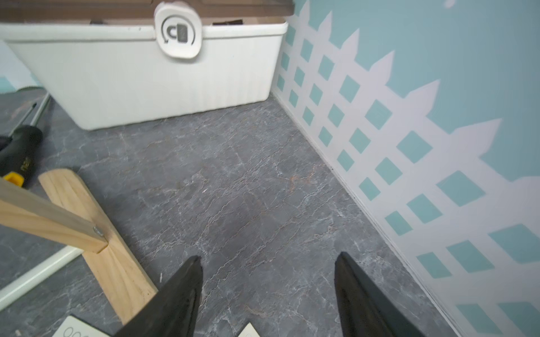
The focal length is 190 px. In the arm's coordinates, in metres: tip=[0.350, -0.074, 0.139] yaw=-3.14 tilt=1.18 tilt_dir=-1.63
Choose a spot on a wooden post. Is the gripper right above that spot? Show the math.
Wooden post: at (42, 222)
Spot straight below the gripper: (248, 304)
Gap right in the picture ≈ -0.153 m
Gap up in the picture ≈ 0.031 m
Picture right, in the arm's axes = (cos(yaw), sin(yaw)) = (cos(-3.14), sin(-3.14)) = (-1.000, -0.002)
Picture up, in the arm's axes = (-sin(yaw), cos(yaw)) = (0.002, -1.000)
Move = gap right × picture right + gap up × picture up = -0.153 × (-1.000, -0.002) + 0.031 × (0.002, -1.000) = (0.153, -0.031) m
Goal = tip + move = (0.350, -0.074) + (0.153, -0.031) = (0.503, -0.105) m
Length of the move = √(0.153² + (-0.031)²) = 0.156 m
Lined up (within 0.02 m)? 0.156 ≥ 0.02, so no
